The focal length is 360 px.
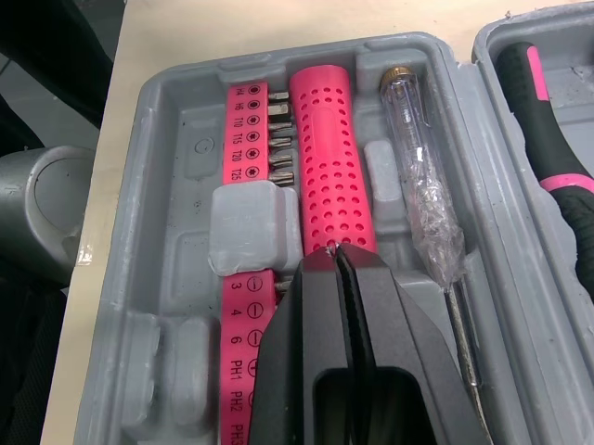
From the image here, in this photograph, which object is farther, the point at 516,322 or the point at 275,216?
the point at 275,216

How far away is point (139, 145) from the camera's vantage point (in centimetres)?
13.1

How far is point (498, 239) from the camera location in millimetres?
99

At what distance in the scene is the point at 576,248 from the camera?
99 millimetres

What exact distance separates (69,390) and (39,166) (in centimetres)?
17.6

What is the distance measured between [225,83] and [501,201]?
10.8 centimetres

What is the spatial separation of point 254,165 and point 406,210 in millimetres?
53

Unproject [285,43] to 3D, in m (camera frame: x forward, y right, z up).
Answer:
(0.171, -0.006, 0.085)

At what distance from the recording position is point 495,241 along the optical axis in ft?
0.325

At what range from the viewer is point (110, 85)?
17.6cm

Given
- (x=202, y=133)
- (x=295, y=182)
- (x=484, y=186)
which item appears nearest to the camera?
(x=484, y=186)

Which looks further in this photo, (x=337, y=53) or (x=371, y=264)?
(x=337, y=53)

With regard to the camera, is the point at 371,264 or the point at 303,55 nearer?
the point at 371,264

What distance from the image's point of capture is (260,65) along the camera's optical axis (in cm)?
14.2

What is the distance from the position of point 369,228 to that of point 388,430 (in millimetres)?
61

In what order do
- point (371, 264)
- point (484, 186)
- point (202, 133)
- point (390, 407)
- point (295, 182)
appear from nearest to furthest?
point (390, 407) → point (371, 264) → point (484, 186) → point (295, 182) → point (202, 133)

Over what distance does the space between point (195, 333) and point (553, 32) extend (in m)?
0.164

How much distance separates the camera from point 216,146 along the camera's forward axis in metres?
0.147

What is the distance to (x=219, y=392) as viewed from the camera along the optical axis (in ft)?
0.331

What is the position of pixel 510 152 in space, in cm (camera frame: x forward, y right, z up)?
(11.2, 6.7, 2.2)

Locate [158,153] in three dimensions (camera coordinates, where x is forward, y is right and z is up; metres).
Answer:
(0.135, -0.052, 0.026)

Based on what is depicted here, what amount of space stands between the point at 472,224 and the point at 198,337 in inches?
3.36

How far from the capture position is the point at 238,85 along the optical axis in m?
0.143
